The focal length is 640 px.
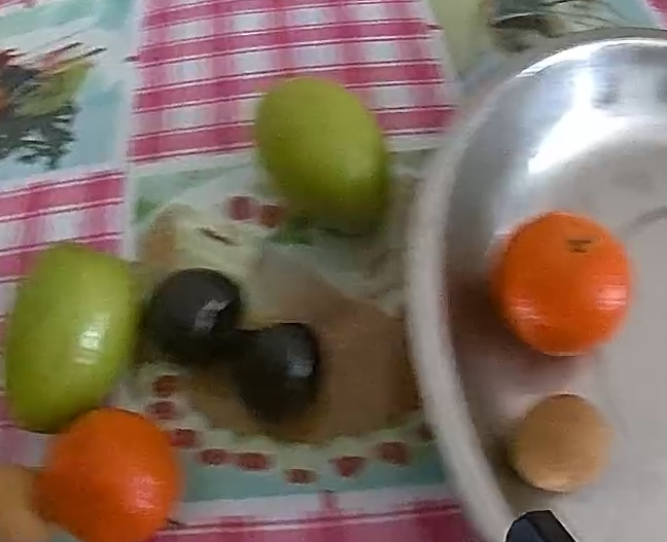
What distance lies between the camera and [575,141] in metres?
0.21

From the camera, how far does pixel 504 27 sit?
0.843ft

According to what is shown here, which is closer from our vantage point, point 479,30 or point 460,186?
point 460,186

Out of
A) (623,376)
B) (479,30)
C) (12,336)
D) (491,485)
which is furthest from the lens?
(479,30)

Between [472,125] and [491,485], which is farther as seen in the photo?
[472,125]

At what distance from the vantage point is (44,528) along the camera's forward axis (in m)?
0.14

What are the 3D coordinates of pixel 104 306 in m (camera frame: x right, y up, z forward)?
(-0.061, -0.009, 0.160)

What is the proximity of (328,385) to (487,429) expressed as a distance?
0.156 feet

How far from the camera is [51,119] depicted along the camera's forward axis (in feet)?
0.78

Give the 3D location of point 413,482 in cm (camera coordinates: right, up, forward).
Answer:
(2.3, -5.7, 16.4)

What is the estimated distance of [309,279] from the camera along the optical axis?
19.6 cm

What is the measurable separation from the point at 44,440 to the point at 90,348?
0.130ft

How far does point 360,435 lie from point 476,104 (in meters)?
0.11

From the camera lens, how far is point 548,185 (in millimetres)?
209

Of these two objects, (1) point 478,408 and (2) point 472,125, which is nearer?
(1) point 478,408

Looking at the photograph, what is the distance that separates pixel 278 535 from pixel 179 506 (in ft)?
0.09

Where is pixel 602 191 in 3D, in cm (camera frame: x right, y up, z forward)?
(9.7, 3.0, 21.1)

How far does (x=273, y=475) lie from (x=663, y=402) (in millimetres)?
121

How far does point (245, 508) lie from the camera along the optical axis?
161 mm

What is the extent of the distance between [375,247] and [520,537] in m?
0.12

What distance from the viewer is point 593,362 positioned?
181 millimetres

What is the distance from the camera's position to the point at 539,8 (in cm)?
26.4

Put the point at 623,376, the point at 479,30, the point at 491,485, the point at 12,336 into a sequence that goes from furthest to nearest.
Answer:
the point at 479,30 > the point at 623,376 > the point at 12,336 > the point at 491,485
